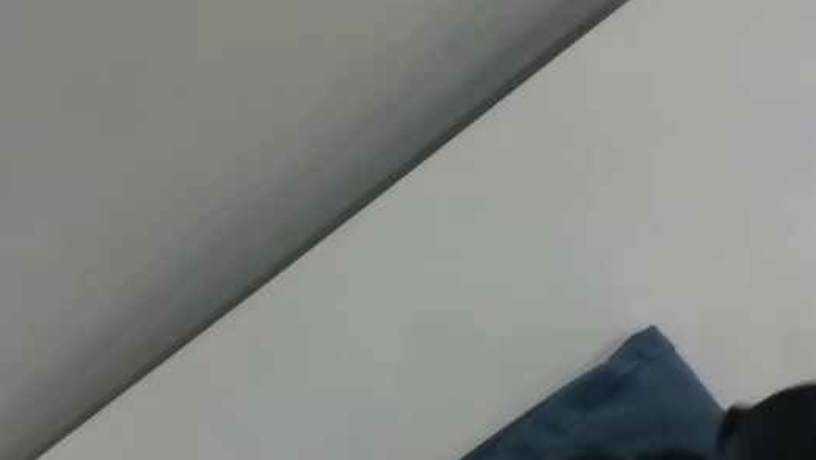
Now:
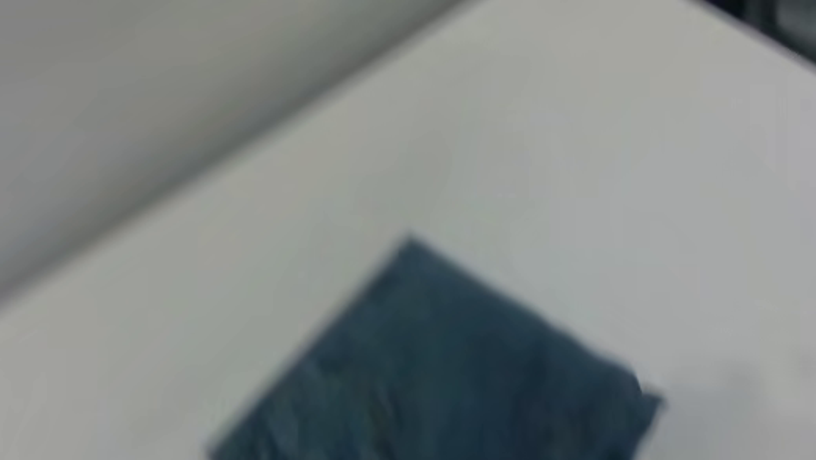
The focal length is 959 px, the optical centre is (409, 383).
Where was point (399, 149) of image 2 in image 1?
[547, 235]
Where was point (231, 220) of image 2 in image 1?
[309, 346]
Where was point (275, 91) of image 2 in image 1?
[366, 145]
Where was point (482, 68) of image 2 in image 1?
[662, 104]
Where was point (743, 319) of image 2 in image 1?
out of view
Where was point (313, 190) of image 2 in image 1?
[424, 300]
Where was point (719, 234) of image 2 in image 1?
out of view
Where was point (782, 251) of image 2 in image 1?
out of view
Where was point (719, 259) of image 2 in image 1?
out of view
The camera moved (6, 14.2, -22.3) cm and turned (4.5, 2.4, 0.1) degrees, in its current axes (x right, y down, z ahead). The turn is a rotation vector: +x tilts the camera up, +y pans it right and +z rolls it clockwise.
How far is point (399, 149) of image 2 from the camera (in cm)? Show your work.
Same point in image 1: (547, 235)
Lens distortion: small
Corrected for the turn = (547, 235) rotated by (-4.5, -2.4, -0.1) degrees = (505, 312)
Disparity in y = 312 - 149 = 163 px
Pixels from centre = 312 - 383 = -71 px
Depth = (focal length * move down - pixels from centre * move ahead) / disparity = (959 * 14.2 - (-71) * (-22.3)) / 163 = (13617.8 - 1583.3) / 163 = 12034.5 / 163 = 73.8 cm
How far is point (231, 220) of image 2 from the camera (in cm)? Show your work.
Same point in image 1: (309, 346)
Lens distortion: small
Corrected for the turn = (309, 346) rotated by (-4.5, -2.4, -0.1) degrees = (268, 422)
Disparity in y = 422 - 220 = 202 px
Pixels from centre = 422 - 383 = 39 px
Depth = (focal length * move down - pixels from centre * move ahead) / disparity = (959 * 14.2 - 39 * (-22.3)) / 202 = (13617.8 - (-869.7)) / 202 = 14487.5 / 202 = 71.7 cm
